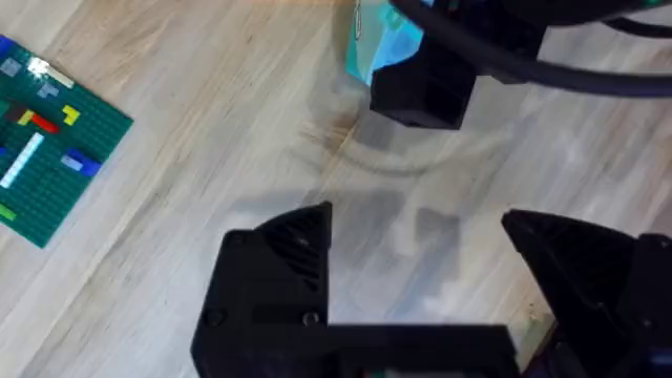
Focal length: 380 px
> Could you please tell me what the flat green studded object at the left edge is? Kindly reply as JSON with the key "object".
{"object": "Lego baseplate"}
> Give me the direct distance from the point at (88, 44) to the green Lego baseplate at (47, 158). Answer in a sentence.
I get 12.9 cm.
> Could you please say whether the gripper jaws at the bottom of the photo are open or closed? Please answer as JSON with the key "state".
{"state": "open"}
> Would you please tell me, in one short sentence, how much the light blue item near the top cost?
I'm sorry, but the photo doesn't show what it cost.
